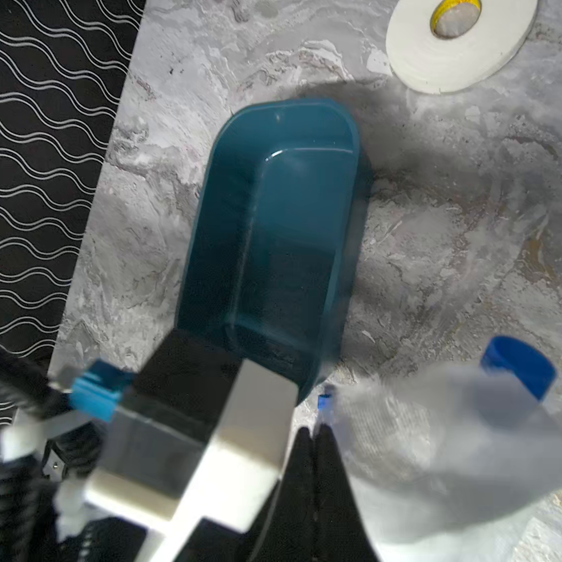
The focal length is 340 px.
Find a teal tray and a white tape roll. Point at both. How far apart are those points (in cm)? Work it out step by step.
Teal tray: at (281, 215), depth ≈ 36.1 cm
White tape roll: at (439, 65), depth ≈ 29.3 cm
Offset in the image plane ≈ 18.5 cm
Depth offset = 36.1 - 29.3 = 6.8 cm
Straight-line distance = √(offset in the image plane² + depth offset²) = √(18.5² + 6.8²) = 19.7 cm
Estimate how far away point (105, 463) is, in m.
0.090
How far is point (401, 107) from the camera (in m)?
0.315
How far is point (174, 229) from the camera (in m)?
0.452
